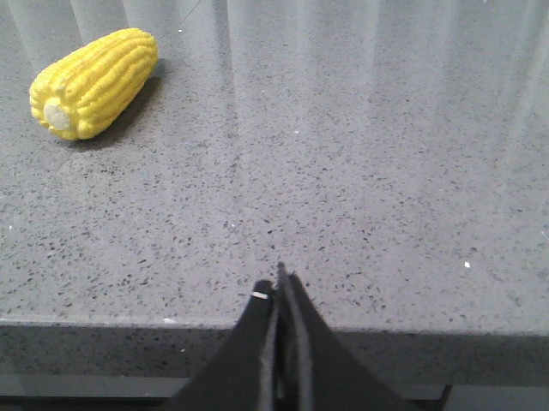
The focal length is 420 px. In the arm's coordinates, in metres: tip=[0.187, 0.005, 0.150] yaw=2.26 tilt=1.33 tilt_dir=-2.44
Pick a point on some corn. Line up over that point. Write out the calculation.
Corn: pixel (79, 94)
Going straight down, the gripper lands at: (290, 403)
Offset right in the image: about -0.124 m
Offset up in the image: about 0.178 m
Image right, in the arm's axes = (cos(yaw), sin(yaw)) = (cos(2.26), sin(2.26)) = (-0.636, 0.772)
Image up, in the arm's axes = (-sin(yaw), cos(yaw)) = (-0.772, -0.636)
Move = offset right * image right + offset up * image up = -0.124 * (-0.636, 0.772) + 0.178 * (-0.772, -0.636) = (-0.059, -0.209) m
New position = tip + move = (0.187, 0.005) + (-0.059, -0.209) = (0.128, -0.204) m
Length of the move = sqrt((-0.059)^2 + (-0.209)^2) = 0.217 m
Lined up already (within 0.02 m)? 0.217 >= 0.02, so no
